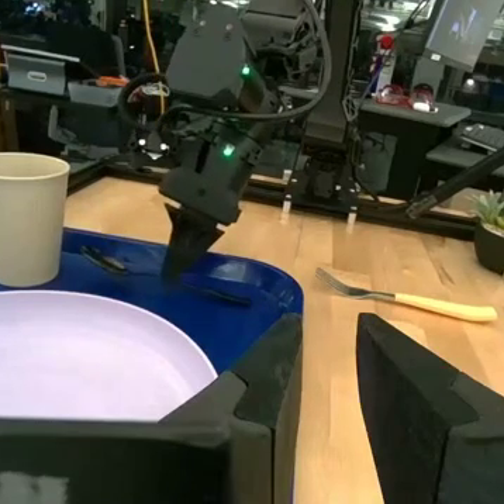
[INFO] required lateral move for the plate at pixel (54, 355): Left.
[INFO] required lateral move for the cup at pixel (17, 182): Left.
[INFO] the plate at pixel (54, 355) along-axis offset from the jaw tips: 19cm.
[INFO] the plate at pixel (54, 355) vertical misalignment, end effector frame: 13cm down.
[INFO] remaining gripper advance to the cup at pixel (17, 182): 28cm.
